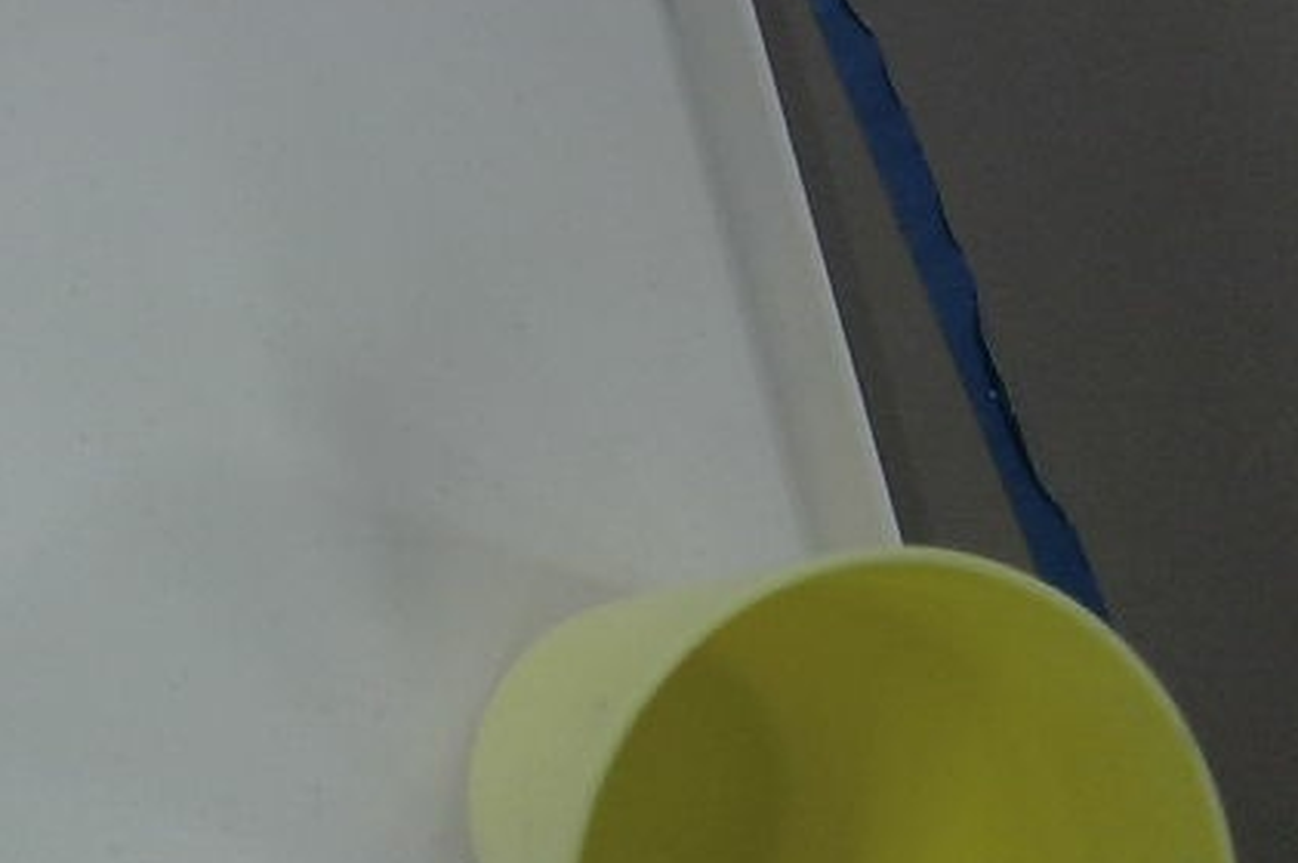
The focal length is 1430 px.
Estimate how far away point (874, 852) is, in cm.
21.2
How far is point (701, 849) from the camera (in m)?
0.222
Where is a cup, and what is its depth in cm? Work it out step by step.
Position in the image: (855, 790)
Edge pixels: (470, 785), (1210, 785)
Span in pixels = 1210 - 470 = 740 px
True span ~ 9.9 cm
Distance from the camera = focal length * true span / span in pixels = 1430 * 9.9 / 740 = 19.1 cm
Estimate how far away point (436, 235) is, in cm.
23.4
